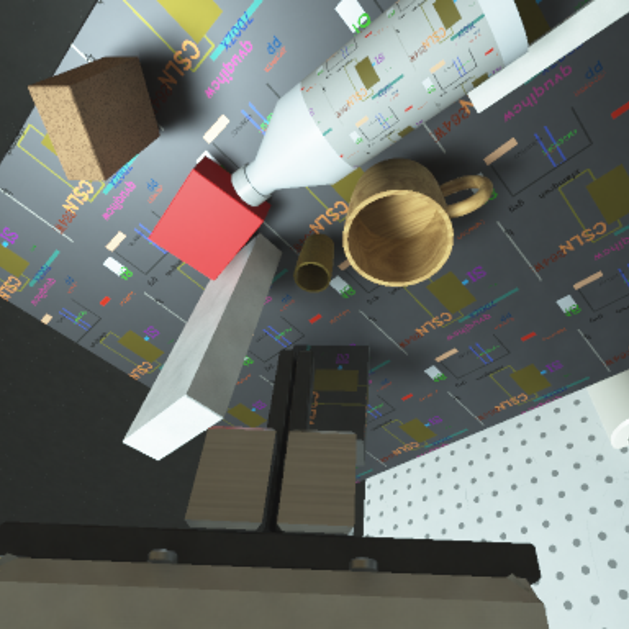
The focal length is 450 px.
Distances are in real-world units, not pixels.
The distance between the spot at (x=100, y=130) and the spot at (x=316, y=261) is 6.8 inches.
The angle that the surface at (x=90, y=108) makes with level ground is 90 degrees.
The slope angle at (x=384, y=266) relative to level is 89 degrees.
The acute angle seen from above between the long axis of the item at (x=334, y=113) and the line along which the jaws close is 38 degrees.
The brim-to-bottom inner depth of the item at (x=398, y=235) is 2.5 inches.
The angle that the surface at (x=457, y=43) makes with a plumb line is 89 degrees.
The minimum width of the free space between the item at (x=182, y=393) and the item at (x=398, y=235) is 3.0 inches.
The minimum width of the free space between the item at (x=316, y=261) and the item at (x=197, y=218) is 1.7 inches.
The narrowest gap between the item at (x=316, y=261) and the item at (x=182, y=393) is 0.8 inches.
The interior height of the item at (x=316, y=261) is 1.8 inches.
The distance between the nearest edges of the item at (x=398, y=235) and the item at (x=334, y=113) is 0.5 inches.
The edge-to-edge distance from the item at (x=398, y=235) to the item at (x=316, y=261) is 1.1 inches.
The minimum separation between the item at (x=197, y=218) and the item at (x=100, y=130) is 1.4 inches.
